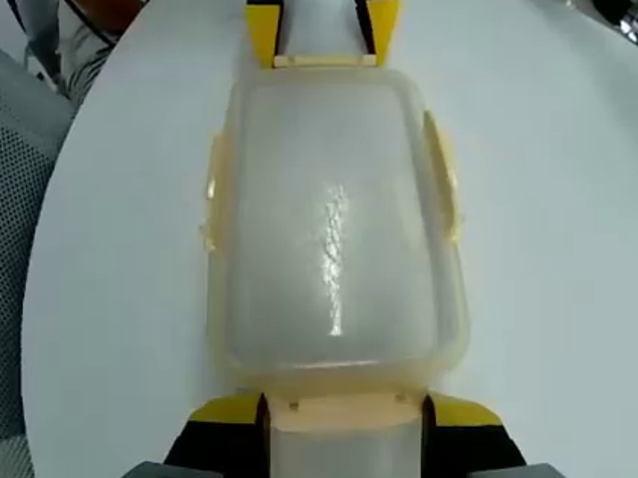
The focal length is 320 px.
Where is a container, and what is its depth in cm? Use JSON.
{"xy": [337, 292], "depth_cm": 13.5}
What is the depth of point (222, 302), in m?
0.13
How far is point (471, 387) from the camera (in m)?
0.13
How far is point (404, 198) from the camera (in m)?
0.15
